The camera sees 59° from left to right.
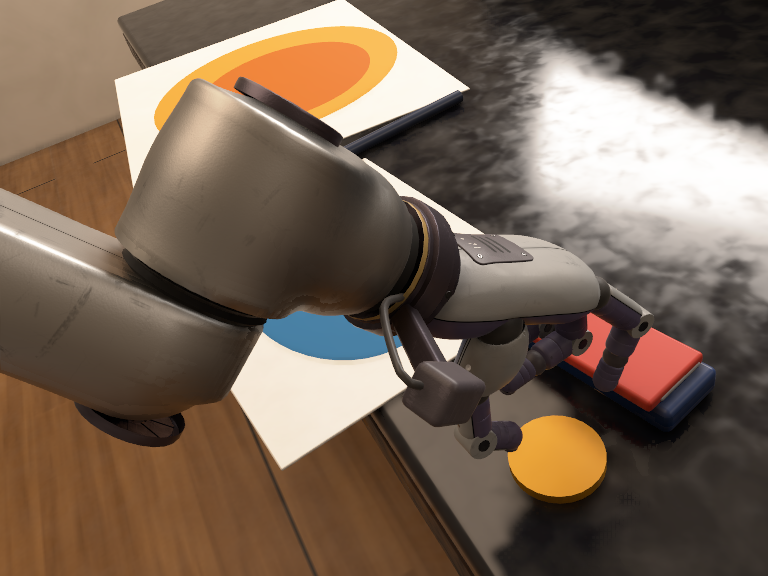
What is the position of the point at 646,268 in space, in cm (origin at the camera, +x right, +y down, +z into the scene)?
(22.3, -1.7, 57.5)

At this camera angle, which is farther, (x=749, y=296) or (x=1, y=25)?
(x=1, y=25)

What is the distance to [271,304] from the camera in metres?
0.245

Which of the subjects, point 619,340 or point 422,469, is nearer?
point 619,340

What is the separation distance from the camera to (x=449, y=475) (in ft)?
1.529

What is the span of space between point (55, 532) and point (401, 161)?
116.6 centimetres

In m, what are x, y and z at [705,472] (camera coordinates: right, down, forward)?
(0.203, 0.116, 0.427)

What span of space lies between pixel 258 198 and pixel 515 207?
49.3 centimetres

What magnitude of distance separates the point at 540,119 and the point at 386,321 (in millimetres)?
618

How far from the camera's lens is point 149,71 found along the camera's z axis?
4.074 ft

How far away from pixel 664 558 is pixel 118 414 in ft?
1.045

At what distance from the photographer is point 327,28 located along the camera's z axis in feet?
3.940

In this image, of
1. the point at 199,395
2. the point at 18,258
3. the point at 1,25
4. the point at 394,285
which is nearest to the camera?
the point at 18,258

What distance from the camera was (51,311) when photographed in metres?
0.217

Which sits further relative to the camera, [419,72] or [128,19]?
[128,19]

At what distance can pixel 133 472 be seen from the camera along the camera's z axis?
4.955 feet

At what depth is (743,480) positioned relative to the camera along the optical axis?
41.7cm

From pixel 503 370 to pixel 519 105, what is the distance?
577 millimetres

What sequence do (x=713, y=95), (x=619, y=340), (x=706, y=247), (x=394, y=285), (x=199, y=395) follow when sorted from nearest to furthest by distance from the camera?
(x=199, y=395) → (x=394, y=285) → (x=619, y=340) → (x=706, y=247) → (x=713, y=95)

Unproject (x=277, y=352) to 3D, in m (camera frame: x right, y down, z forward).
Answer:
(-0.094, 0.057, 0.594)

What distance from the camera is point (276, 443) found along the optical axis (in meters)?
0.517

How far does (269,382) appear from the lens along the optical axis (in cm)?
56.8

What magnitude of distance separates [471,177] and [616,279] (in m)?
0.227
